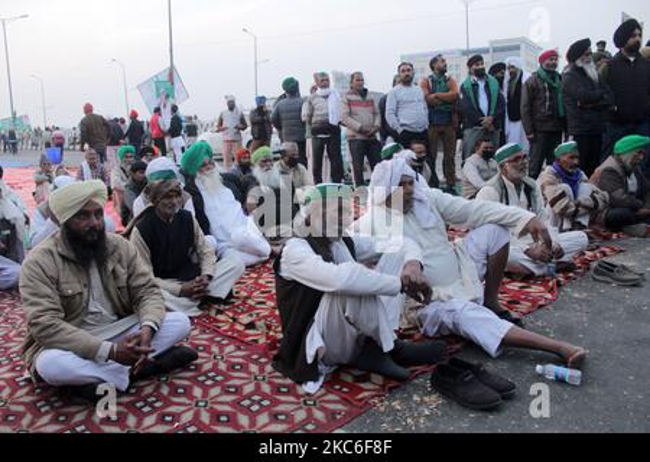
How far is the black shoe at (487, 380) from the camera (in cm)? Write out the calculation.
Edges: (453, 358), (512, 396)
Actual size parallel to the image plane ≈ 33.3 cm
Size in pixels = √((512 − 453)² + (396 − 358)²) = 70 px
Focal length ≈ 560 px
Distance = focal length × actual size / size in pixels = 560 × 33.3 / 70 = 266.4 cm
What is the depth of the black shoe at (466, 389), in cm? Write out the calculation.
Edges: (432, 371), (500, 405)
Actual size parallel to the image plane ≈ 35.2 cm
Size in pixels = √((500 − 432)² + (405 − 371)²) = 76 px
Distance = focal length × actual size / size in pixels = 560 × 35.2 / 76 = 259.4 cm
